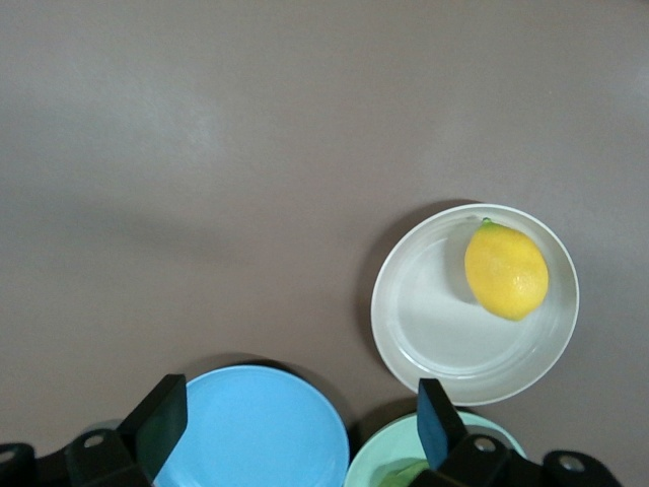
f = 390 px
Prompt: Is the gripper currently to the right of the lemon, so that it must move left?
Response: no

Prompt: Relative to the gripper, how far over to the left or right is the mint-green plate at <392, 448> (cm)? No need to be exact.
Response: right: 8 cm

Prompt: Relative to where the hand is now, is the blue plate at <262, 428> left or right?
Response: left

